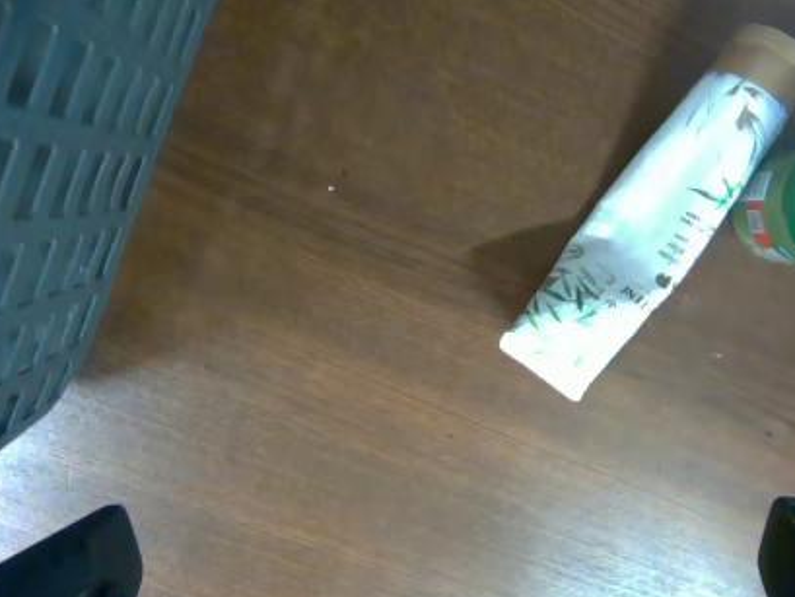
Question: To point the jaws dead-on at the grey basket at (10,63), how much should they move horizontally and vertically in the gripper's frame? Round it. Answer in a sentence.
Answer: Move 12cm to the left and 6cm up.

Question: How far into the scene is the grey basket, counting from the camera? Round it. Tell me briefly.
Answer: Estimated at 18cm.

